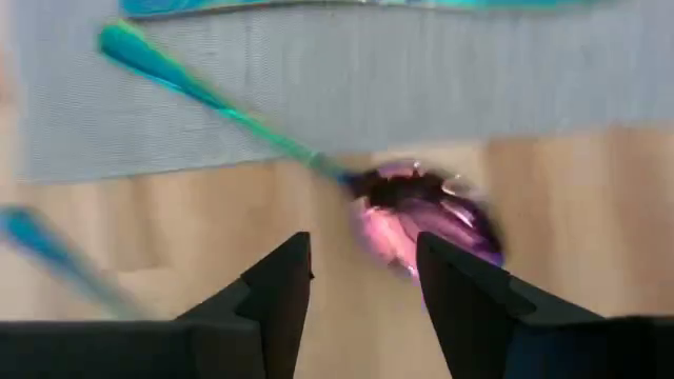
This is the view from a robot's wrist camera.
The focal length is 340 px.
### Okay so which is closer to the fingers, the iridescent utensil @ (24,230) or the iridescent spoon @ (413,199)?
closer: the iridescent spoon

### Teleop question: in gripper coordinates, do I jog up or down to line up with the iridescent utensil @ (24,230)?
down

